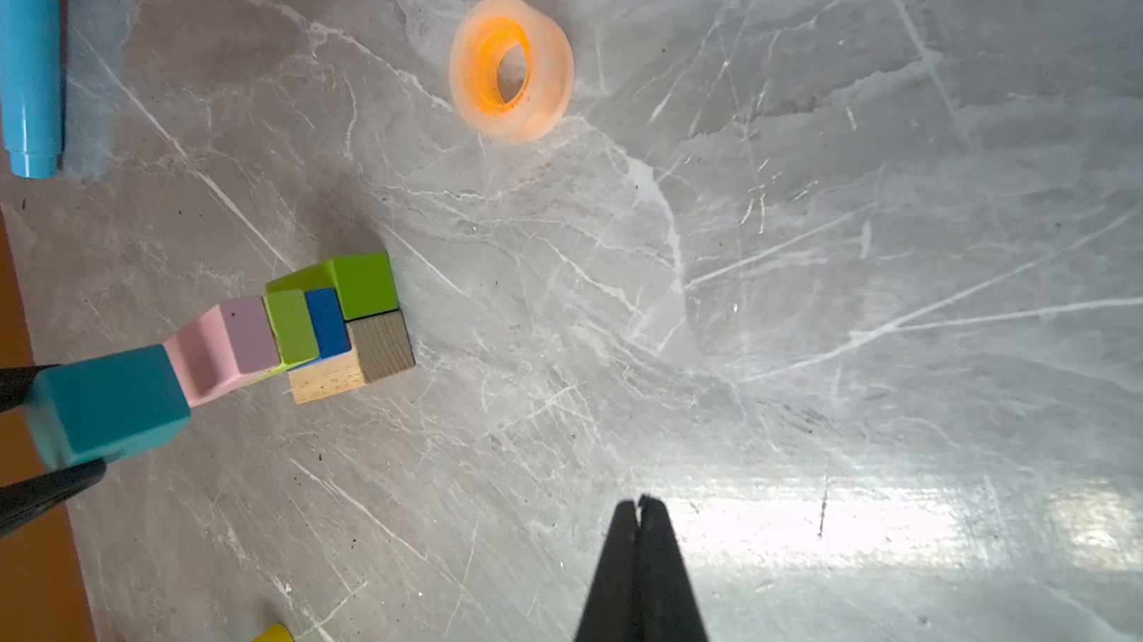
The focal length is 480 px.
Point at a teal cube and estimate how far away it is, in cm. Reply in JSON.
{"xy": [108, 405], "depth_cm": 16.2}
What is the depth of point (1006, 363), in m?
0.14
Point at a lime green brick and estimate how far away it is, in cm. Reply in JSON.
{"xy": [286, 306], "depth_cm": 20.5}
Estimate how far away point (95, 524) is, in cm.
46.7
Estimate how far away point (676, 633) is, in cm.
6.2
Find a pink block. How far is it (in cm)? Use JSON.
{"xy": [220, 353], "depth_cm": 18.9}
